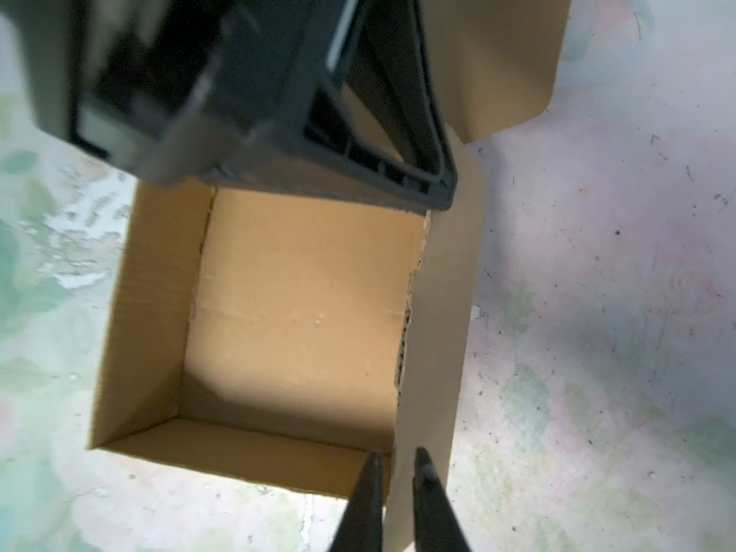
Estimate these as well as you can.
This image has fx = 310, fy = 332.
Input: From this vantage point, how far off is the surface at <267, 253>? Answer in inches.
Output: 8.3 in
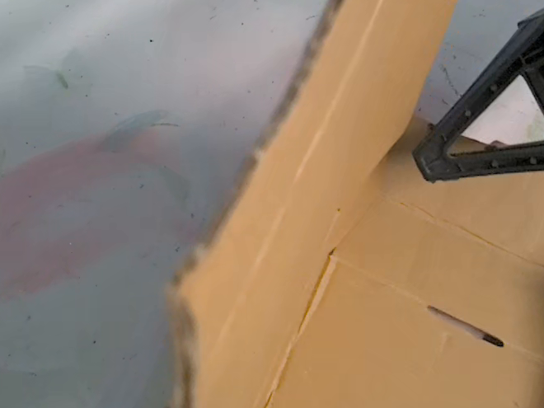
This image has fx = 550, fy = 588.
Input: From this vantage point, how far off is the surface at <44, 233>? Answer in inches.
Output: 11.9 in
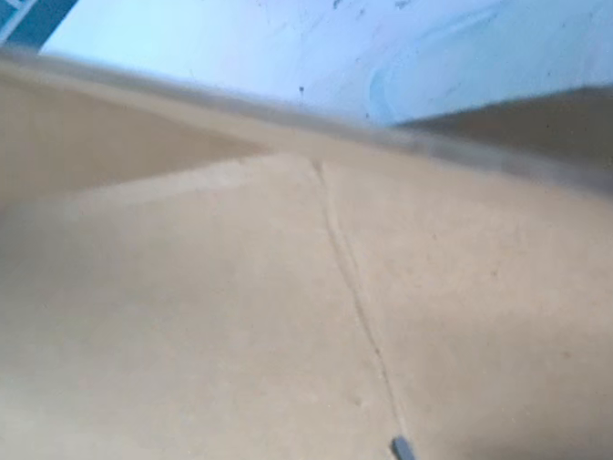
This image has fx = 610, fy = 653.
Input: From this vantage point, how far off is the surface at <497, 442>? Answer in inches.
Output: 4.2 in
